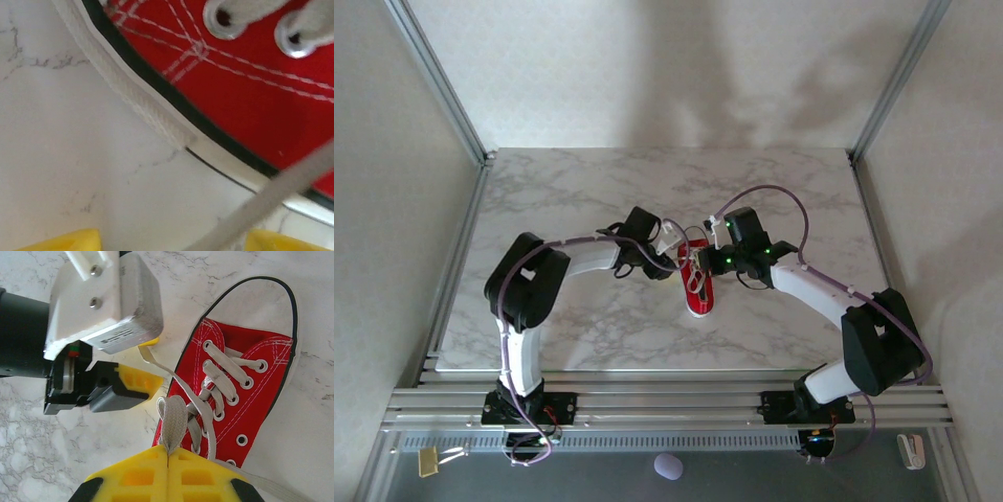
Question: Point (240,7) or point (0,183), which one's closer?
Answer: Point (240,7).

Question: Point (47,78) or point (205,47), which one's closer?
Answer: Point (205,47).

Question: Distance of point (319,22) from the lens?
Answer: The camera is 66 millimeters from point (319,22).

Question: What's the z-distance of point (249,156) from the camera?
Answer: Depth: 74 millimeters.

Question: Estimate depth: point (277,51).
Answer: Its depth is about 72 millimeters.

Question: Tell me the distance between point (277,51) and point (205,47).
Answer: Just about 16 millimeters.

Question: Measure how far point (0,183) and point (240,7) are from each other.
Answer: The distance is about 85 millimeters.

